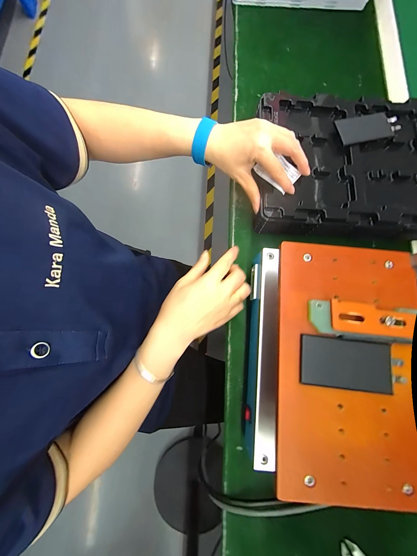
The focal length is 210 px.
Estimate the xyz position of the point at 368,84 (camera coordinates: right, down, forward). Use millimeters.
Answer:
(313, -380, 415)

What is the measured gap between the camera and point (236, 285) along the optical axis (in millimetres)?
270

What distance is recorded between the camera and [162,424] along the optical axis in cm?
44.7

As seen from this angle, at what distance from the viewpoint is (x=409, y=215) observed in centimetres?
29.8

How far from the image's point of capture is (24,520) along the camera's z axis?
0.190 m

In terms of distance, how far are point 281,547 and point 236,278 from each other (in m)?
0.347

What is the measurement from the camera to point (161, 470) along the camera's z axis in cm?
101.6

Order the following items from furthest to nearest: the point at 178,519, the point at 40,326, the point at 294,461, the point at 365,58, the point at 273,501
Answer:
the point at 178,519
the point at 365,58
the point at 273,501
the point at 294,461
the point at 40,326

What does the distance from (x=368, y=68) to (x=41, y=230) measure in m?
0.632

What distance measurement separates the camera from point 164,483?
962mm

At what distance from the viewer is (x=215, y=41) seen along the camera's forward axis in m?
1.429

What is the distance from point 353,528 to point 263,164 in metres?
0.480

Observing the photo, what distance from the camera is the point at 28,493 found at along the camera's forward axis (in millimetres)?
190

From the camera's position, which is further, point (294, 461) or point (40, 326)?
point (294, 461)

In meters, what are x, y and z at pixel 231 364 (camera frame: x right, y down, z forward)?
(0.033, 0.124, 0.303)

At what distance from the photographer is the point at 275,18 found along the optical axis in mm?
445

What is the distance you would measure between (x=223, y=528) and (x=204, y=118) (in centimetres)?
53.1

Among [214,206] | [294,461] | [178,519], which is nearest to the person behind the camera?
[294,461]

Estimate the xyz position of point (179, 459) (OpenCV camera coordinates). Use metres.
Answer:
(-0.142, 0.877, 1.024)

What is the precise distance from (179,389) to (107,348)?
1.108ft

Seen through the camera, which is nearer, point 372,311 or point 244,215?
point 372,311

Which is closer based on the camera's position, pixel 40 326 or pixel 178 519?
pixel 40 326

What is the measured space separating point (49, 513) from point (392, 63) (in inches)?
36.26
